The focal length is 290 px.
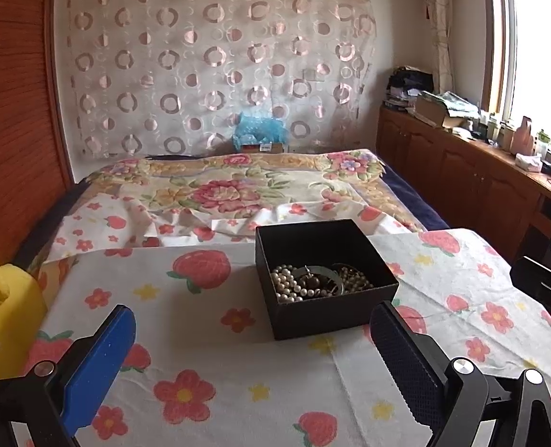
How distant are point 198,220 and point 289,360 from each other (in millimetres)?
753

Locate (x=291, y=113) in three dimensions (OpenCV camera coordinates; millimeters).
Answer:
(127, -813, 2077)

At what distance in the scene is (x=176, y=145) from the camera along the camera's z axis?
202.4 centimetres

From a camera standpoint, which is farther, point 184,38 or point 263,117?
point 263,117

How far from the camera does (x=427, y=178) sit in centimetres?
172.7

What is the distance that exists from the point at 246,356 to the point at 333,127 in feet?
7.001

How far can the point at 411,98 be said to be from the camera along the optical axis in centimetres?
187.1

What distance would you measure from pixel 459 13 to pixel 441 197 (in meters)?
1.432

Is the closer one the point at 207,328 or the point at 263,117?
the point at 207,328

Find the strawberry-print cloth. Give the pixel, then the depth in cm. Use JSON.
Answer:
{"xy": [235, 414], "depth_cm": 20.8}

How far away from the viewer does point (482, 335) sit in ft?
0.898

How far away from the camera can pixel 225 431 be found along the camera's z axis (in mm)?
193

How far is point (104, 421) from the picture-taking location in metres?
0.180

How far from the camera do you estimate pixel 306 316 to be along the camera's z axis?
26.4 centimetres

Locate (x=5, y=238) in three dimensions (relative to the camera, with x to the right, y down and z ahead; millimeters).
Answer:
(-834, 47, 626)

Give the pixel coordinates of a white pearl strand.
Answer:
(286, 281)

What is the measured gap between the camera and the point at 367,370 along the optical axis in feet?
0.817

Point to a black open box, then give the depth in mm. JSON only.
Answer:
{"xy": [326, 309], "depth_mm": 265}

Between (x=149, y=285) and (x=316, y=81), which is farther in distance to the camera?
(x=316, y=81)

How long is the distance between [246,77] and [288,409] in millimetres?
2064

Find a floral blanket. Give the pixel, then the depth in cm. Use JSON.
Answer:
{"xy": [230, 190], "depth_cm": 119.4}
